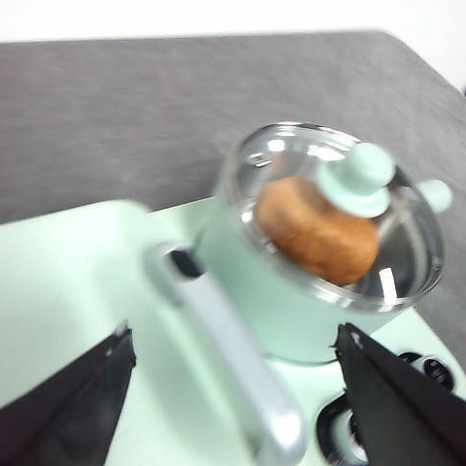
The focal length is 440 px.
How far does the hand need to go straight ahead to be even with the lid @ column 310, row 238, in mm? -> 167mm
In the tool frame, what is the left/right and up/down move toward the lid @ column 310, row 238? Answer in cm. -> right: 4.8cm / down: 3.4cm
